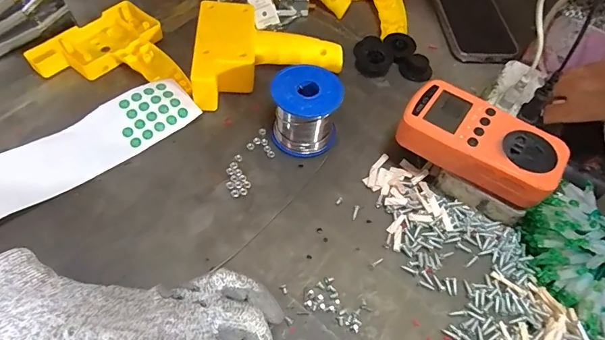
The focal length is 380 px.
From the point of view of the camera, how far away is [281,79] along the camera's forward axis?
0.338m

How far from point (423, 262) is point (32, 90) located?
1.348 ft

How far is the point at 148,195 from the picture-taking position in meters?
0.333

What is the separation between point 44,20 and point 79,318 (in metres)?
0.381

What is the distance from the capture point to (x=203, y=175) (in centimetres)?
34.6

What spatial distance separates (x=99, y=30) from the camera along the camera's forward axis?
0.428 m

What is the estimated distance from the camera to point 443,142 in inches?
12.03

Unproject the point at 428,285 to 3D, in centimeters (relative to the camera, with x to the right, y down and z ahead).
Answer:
(10.1, 9.3, 30.4)

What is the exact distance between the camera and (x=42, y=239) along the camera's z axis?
0.972ft

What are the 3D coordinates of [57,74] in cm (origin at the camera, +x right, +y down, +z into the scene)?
(-25.7, -10.0, 39.7)

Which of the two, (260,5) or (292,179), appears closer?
(292,179)

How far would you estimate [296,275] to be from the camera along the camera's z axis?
0.303 metres

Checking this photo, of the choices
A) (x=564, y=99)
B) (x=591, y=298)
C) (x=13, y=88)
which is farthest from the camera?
(x=13, y=88)

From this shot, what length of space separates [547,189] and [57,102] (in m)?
0.445

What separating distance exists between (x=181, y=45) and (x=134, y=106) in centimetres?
12.1

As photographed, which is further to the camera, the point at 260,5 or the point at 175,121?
the point at 260,5

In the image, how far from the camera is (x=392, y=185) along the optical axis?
34.8 cm

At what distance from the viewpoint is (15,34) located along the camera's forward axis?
40.3 centimetres

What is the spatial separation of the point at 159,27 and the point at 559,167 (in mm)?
414

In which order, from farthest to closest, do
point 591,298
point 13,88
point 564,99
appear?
point 13,88 → point 564,99 → point 591,298

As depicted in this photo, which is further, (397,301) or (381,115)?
(381,115)

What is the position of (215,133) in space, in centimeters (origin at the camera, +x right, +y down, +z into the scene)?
(-8.5, -3.5, 36.9)

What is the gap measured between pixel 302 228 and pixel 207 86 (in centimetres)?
15.8
